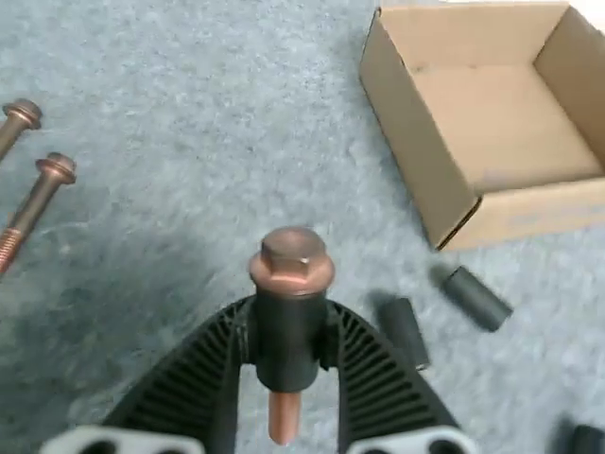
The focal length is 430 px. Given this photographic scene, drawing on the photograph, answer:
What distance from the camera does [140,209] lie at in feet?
0.760

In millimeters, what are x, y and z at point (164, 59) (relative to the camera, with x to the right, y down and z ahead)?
(-102, -115, 292)

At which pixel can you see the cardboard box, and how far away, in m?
(408, 165), 0.256 m

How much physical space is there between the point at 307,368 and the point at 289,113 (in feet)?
0.658

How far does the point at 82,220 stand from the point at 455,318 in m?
0.202

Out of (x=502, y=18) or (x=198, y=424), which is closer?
(x=198, y=424)

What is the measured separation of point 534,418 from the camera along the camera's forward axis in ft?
0.682

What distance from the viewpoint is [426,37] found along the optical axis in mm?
296

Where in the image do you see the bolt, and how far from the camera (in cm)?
(290, 261), 10.4 cm

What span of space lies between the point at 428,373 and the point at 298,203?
0.375 feet

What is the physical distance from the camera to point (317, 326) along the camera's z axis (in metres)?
0.113

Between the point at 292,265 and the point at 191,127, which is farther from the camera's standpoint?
the point at 191,127

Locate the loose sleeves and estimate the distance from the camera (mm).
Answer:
(405, 331), 205 mm

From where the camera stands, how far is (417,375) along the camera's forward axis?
0.093 metres

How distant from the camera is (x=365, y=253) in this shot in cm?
23.8

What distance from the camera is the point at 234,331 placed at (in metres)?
0.105

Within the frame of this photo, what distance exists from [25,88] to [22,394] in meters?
0.185

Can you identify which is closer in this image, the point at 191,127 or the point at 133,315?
the point at 133,315

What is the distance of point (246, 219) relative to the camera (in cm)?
23.8

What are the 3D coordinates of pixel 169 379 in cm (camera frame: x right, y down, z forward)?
(-2.9, 3.1, 8.8)
